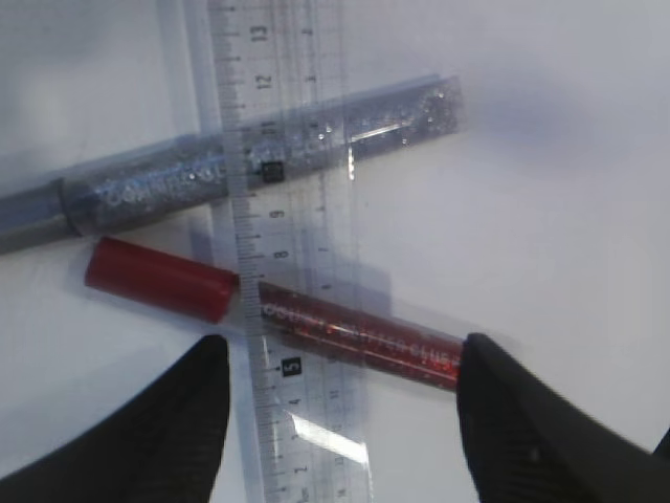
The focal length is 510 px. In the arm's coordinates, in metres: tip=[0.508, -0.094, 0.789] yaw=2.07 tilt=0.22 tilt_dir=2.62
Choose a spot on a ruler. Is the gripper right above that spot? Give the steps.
Ruler: at (277, 57)
Where the gripper would land: (332, 338)
Offset right in the image ≈ -0.012 m
Offset up in the image ≈ 0.070 m
Image right, in the arm's axes = (cos(yaw), sin(yaw)) = (cos(2.07), sin(2.07)) = (-0.479, 0.878)
Image up, in the arm's axes = (-sin(yaw), cos(yaw)) = (-0.878, -0.479)
Move = offset right × image right + offset up × image up = -0.012 × (-0.479, 0.878) + 0.070 × (-0.878, -0.479) = (-0.056, -0.044) m
New position = tip + move = (0.508, -0.094) + (-0.056, -0.044) = (0.452, -0.138) m
Distance to move = √((-0.056)² + (-0.044)²) = 0.071 m
Lined up (within 0.02 m)? 0.071 ≥ 0.02, so no
